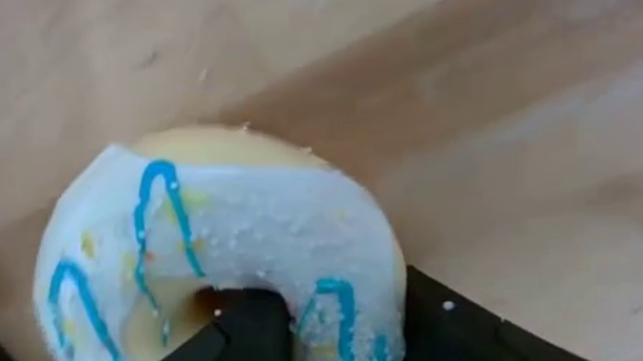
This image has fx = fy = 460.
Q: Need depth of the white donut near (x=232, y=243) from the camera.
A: Roughly 86 millimeters.
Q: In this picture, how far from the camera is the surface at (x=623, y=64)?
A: About 95 millimeters from the camera.
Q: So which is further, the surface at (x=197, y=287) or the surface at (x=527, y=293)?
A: That would be the surface at (x=527, y=293).
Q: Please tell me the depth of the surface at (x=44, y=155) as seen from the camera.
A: About 121 millimeters.
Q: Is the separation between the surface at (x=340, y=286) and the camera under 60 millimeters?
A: no
